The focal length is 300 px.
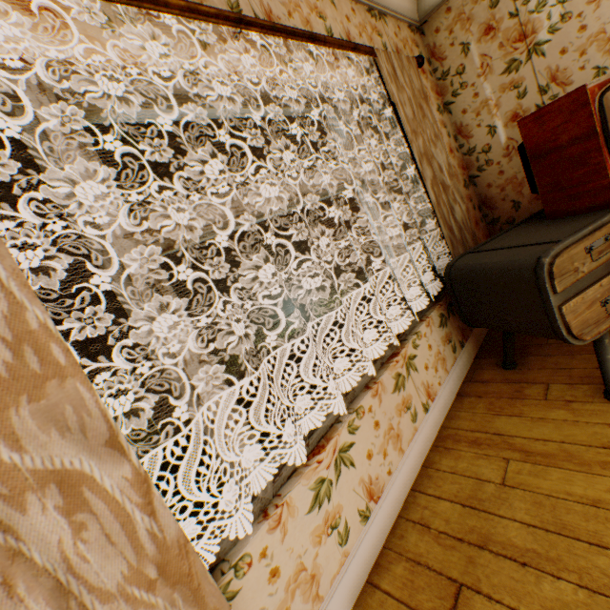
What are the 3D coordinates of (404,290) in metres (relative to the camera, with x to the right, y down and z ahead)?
(0.77, -0.11, 2.35)

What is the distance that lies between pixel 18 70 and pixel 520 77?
145 inches

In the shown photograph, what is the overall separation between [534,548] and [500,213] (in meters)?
3.16

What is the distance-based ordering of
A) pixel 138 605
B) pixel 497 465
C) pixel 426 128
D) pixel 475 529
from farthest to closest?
pixel 426 128, pixel 497 465, pixel 475 529, pixel 138 605

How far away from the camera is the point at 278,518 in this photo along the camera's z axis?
3.89 feet

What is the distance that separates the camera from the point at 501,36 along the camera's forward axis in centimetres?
278

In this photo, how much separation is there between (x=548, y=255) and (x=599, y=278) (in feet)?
1.23

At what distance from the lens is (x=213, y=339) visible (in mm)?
37312

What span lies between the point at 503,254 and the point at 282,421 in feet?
34.7

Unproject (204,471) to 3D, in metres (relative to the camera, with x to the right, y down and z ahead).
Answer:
(-3.24, 5.35, 9.81)

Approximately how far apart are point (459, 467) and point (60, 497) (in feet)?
6.01

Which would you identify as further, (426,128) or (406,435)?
(426,128)

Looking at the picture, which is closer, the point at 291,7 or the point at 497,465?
the point at 497,465

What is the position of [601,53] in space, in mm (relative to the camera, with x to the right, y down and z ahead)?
(2401, -2031, 2467)

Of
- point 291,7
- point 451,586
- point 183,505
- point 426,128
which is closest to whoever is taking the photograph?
point 451,586

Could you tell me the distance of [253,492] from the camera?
1.23 meters

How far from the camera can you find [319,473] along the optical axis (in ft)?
4.44

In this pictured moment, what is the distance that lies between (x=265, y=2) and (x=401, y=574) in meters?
2.92

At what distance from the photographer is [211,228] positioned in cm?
130

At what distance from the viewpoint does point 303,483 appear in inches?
50.7

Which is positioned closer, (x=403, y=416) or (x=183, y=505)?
(x=403, y=416)

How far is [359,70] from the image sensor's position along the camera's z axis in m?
2.20

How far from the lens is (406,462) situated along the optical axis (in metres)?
1.76
